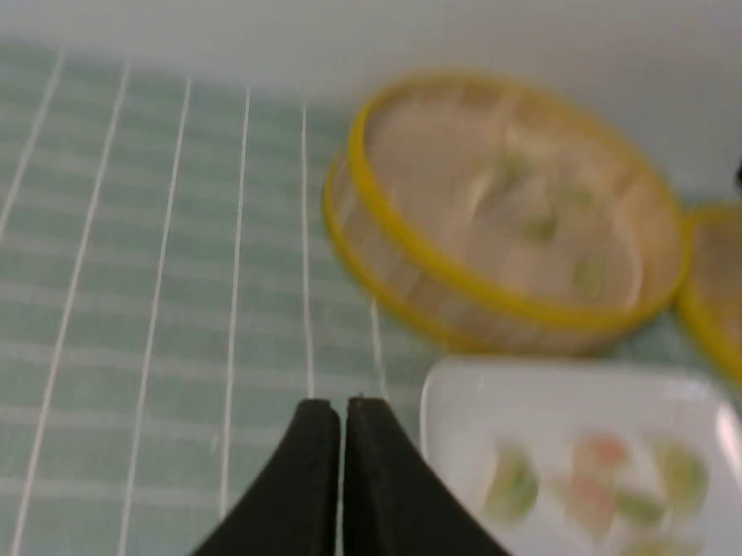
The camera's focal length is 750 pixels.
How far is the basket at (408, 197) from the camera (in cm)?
51.5
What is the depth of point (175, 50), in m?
0.579
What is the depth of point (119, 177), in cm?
52.1
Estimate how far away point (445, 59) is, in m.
0.598
